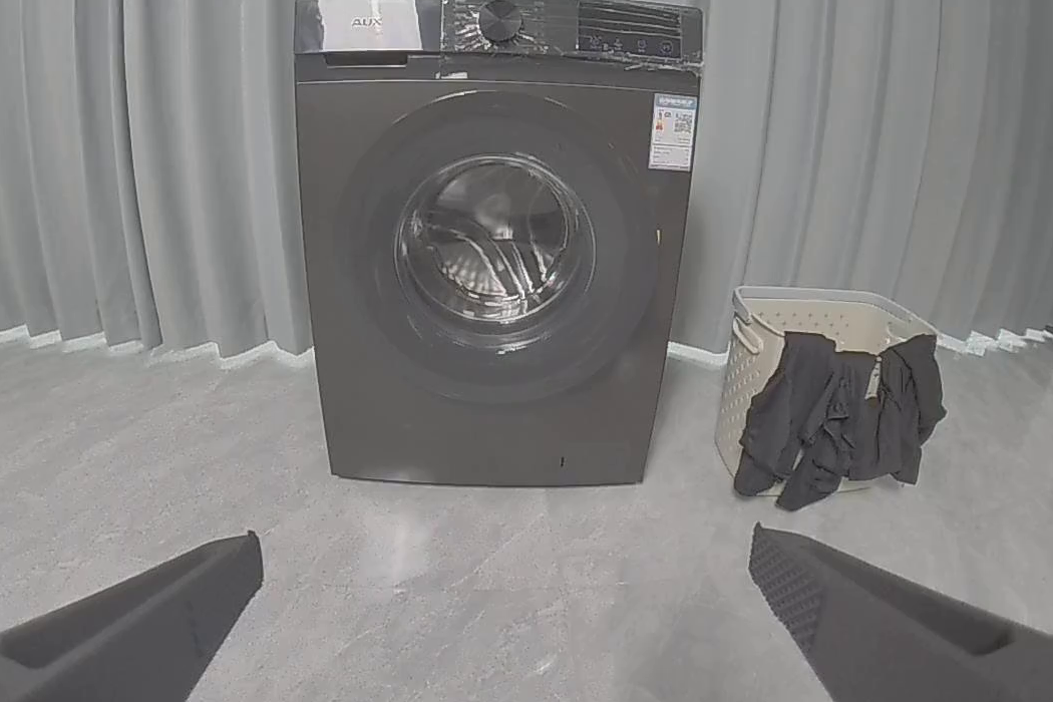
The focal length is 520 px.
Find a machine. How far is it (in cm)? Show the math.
Pixel: (498, 153)
Endpoints: (303, 236), (682, 241)
Apparent size = sqrt((682 - 303)^2 + (241 - 236)^2) = 379 px
Physical size: about 58.7 cm
Depth = focal length * physical size / apparent size = 520 * 58.7 / 379 = 80.5 cm
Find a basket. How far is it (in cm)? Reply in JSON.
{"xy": [859, 320], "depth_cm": 101.1}
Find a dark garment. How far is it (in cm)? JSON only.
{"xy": [907, 405], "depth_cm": 76.5}
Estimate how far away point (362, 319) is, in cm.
80.6
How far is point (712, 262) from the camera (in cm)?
139.8
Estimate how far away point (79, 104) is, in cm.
112.0
